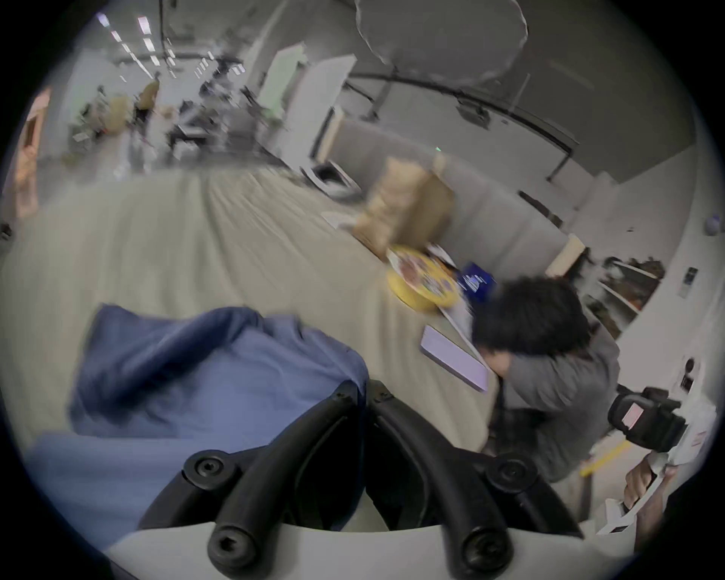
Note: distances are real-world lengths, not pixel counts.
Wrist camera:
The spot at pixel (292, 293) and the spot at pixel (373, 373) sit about 172mm from each other.
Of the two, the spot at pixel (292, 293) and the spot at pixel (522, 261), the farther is the spot at pixel (522, 261).
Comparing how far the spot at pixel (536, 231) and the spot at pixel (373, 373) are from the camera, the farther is the spot at pixel (536, 231).
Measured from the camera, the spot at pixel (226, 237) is 353mm away.
